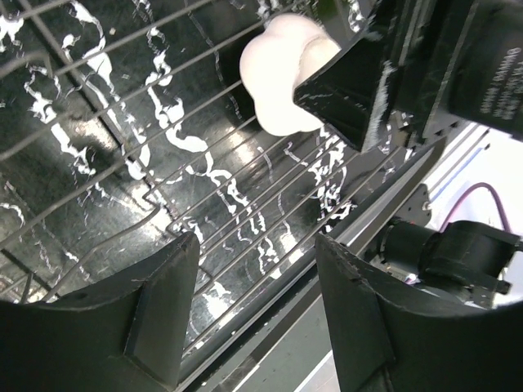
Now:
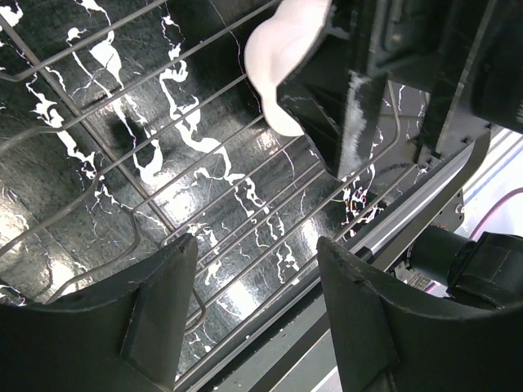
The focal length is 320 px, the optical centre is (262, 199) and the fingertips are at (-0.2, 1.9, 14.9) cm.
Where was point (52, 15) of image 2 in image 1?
[50, 24]
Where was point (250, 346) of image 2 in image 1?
[236, 342]
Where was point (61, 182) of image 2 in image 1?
[55, 176]
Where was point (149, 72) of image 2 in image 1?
[137, 76]
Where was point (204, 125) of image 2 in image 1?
[188, 124]
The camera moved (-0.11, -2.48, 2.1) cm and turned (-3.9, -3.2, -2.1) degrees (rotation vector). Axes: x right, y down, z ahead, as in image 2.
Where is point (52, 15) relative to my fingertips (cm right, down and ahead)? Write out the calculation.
In image 1: (50, 24)
Lens distortion: small
With the camera's turn undone = (50, 24) rotated by (3.9, 3.2, 2.1) degrees = (74, -6)
Shift in x = 74 − 52 = 22 px
Pixels from centre = 74 − 262 = -188 px
Depth = (focal length × move right − pixels from centre × move ahead) / shift = (320 × (-0.11) − (-188) × 2.1) / 22 = (-35.2 − (-394.8)) / 22 = 359.6 / 22 = 16.3 cm
Right of the camera ≈ -10.8 cm
Down from the camera ≈ -9.5 cm
From the fingertips = (right, down, depth) − fingertips = (-10.8, -9.5, 16.3) − (-0.2, 1.9, 14.9) = (-10.6, -11.4, 1.4) cm
Is that point where the fingertips would close? no
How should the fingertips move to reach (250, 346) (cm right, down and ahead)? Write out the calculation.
In image 1: (236, 342)
Lens distortion: small
With the camera's turn undone = (236, 342) rotated by (3.9, 3.2, 2.1) degrees = (250, 315)
Shift in y = 315 − 346 = -31 px
Pixels from centre = 315 − 199 = 116 px
Depth = (focal length × move down − pixels from centre × move ahead) / shift = (320 × (-2.48) − 116 × 2.1) / (-31) = (-793.6 − 243.6) / (-31) = -1037.2 / (-31) = 33.5 cm
Right of the camera ≈ -1.3 cm
Down from the camera ≈ 15.6 cm
From the fingertips = (right, down, depth) − fingertips = (-1.3, 15.6, 33.5) − (-0.2, 1.9, 14.9) = (-1.1, 13.7, 18.6) cm
Is that point where the fingertips would close? no
